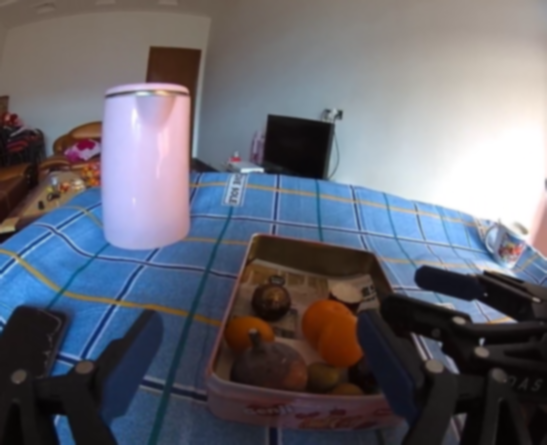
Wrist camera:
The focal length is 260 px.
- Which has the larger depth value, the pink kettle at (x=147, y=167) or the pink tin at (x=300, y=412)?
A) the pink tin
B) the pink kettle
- B) the pink kettle
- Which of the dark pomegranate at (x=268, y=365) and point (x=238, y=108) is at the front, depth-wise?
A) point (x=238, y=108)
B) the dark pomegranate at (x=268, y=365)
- B) the dark pomegranate at (x=268, y=365)
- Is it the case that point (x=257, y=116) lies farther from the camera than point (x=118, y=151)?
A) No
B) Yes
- B) Yes
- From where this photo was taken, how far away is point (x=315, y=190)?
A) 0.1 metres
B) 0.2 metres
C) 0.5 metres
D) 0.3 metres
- C) 0.5 metres
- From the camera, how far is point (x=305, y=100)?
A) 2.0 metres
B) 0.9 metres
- A) 2.0 metres
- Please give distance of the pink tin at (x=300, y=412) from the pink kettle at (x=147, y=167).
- 0.3 metres.
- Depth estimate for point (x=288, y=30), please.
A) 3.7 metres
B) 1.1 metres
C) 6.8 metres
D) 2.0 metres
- D) 2.0 metres
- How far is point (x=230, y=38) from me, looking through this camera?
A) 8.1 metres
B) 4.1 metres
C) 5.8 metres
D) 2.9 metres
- D) 2.9 metres
